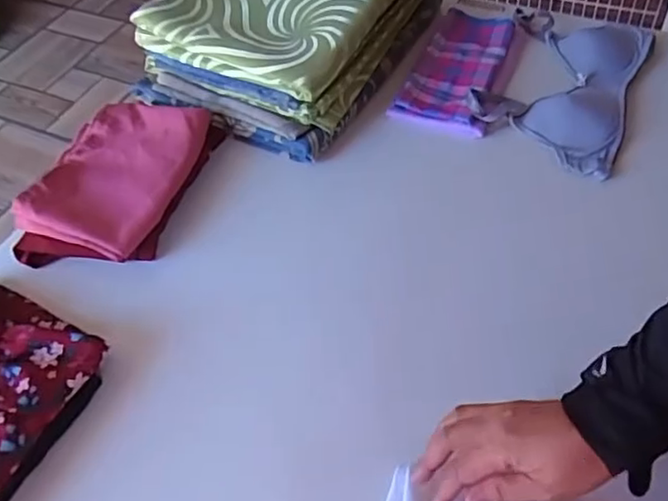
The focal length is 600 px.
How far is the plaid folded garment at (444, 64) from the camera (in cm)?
81.4
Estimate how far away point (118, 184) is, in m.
0.68
